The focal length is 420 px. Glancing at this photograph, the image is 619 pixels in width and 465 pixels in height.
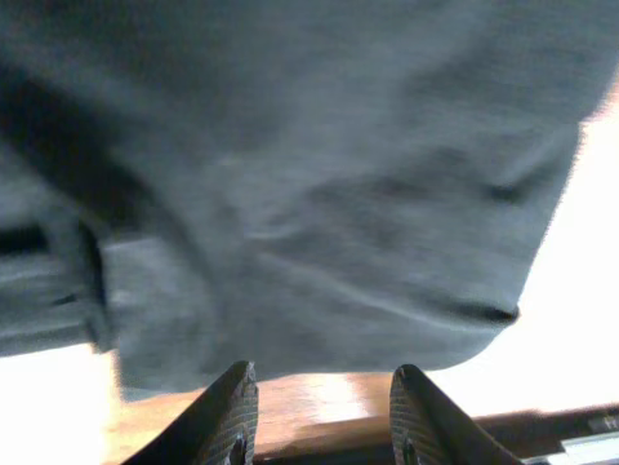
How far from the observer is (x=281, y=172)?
6.03 inches

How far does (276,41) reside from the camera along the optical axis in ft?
0.410

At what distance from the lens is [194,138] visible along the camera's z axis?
0.142 m

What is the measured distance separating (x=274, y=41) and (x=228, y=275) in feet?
0.322

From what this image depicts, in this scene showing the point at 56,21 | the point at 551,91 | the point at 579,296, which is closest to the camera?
the point at 56,21

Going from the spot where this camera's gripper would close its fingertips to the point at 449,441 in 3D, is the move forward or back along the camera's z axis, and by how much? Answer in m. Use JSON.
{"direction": "back", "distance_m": 0.036}

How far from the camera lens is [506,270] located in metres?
0.200

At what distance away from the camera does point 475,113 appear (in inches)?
5.74

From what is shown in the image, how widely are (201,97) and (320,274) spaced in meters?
0.091

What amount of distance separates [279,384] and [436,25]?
0.648 feet

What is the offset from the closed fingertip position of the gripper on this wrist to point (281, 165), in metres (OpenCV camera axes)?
(-0.013, -0.059, 0.057)

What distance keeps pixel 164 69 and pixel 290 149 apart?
0.047 m

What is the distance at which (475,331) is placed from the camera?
228 mm

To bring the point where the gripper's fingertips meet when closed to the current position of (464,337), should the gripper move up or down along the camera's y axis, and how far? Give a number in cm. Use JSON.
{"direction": "down", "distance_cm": 2.4}

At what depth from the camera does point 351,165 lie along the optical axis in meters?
0.154

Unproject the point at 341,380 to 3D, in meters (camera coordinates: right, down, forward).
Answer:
(0.019, 0.087, 0.245)

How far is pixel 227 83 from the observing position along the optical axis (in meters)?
0.131

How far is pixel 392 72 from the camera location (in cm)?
13.4

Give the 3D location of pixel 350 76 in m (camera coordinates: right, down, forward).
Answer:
(0.013, -0.050, 0.134)

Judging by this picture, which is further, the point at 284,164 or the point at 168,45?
the point at 284,164

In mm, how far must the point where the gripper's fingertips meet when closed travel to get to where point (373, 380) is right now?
168

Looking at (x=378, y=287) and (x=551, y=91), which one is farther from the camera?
(x=378, y=287)

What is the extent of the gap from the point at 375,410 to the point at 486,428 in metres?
0.104

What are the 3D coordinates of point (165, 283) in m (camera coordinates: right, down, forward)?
(-0.062, 0.022, 0.182)

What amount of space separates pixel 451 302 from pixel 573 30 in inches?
5.09

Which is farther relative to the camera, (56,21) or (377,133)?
(377,133)

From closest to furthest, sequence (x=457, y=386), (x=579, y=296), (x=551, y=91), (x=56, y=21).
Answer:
1. (x=56, y=21)
2. (x=551, y=91)
3. (x=579, y=296)
4. (x=457, y=386)
